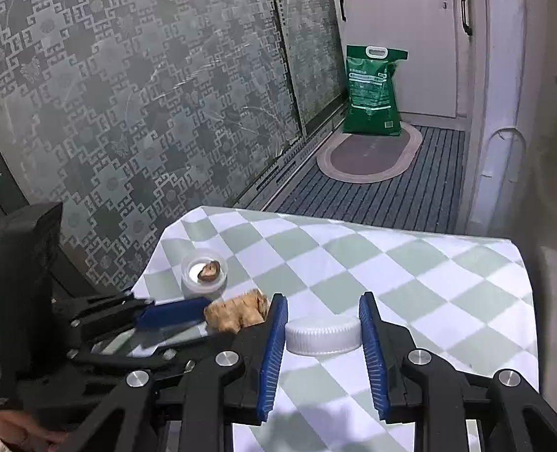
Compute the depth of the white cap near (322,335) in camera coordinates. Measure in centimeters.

10.0 centimeters

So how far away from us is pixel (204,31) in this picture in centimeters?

63.1 centimeters

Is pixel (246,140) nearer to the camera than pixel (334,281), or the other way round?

pixel (334,281)

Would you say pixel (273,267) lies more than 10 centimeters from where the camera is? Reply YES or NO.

YES

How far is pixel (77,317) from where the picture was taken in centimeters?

17.2 centimeters

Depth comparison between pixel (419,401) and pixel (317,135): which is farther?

pixel (317,135)

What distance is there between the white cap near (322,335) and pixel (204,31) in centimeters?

77.5 centimeters

